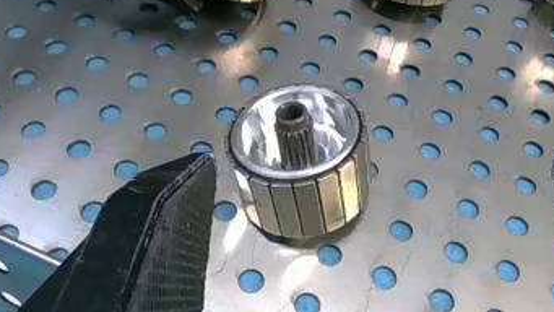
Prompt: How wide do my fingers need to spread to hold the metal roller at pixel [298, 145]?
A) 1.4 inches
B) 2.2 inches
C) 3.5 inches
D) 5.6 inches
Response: A

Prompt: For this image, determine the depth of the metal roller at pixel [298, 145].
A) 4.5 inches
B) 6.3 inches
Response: B

